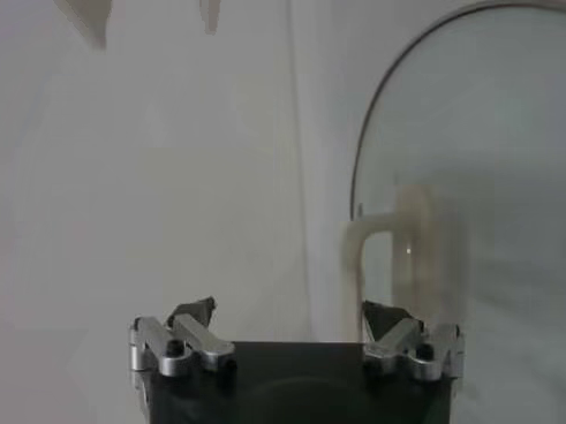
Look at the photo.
Camera-to-point x=525, y=390 range (centimetres)? -> Close to 19.1 centimeters.
what is distance of point x=321, y=217 to the camera
Measure in centimetres. -> Maybe 47.3 centimeters.
Range to point x=171, y=257 (centimetres)? -> 52.0 centimeters or so.
Give the depth of point x=12, y=98 relative to the camera. Measure in centimetres. -> 43.9 centimeters, roughly.
